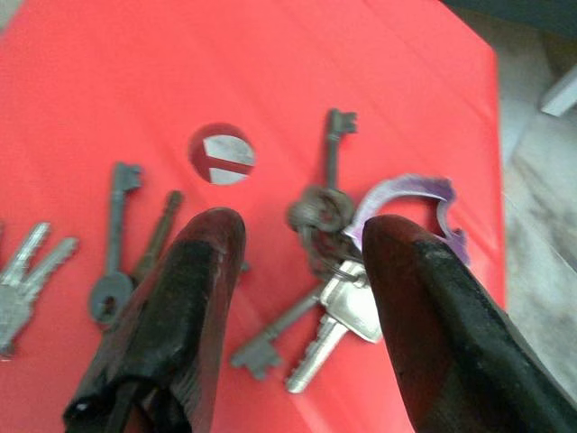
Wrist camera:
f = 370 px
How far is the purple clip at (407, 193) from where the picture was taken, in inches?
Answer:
About 5.9 inches
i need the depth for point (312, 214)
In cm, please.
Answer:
About 14.0 centimetres
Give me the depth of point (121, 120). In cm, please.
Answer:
About 15.8 centimetres
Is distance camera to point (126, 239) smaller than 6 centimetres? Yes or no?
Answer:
No
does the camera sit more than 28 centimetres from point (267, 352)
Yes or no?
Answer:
No
